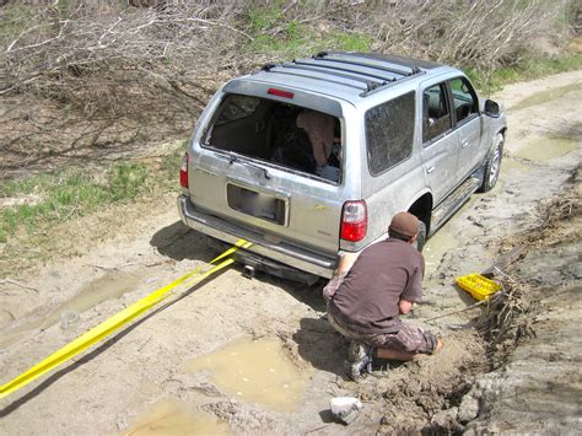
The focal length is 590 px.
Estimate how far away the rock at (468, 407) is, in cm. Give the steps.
Edge pixels: (467, 394), (467, 422)
Physical size ≈ 17.7 cm
Apparent size = 422 - 394 = 28 px
Depth = focal length * physical size / apparent size = 590 * 17.7 / 28 = 373.0 cm
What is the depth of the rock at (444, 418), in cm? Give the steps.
Edge pixels: (430, 422), (457, 415)
Physical size ≈ 17.7 cm
Apparent size = sqrt((457 - 430)^2 + (422 - 415)^2) = 28 px
Depth = focal length * physical size / apparent size = 590 * 17.7 / 28 = 373.0 cm
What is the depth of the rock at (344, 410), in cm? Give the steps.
Edge pixels: (329, 407), (362, 407)
Physical size ≈ 22.5 cm
Apparent size = 362 - 329 = 33 px
Depth = focal length * physical size / apparent size = 590 * 22.5 / 33 = 402.3 cm
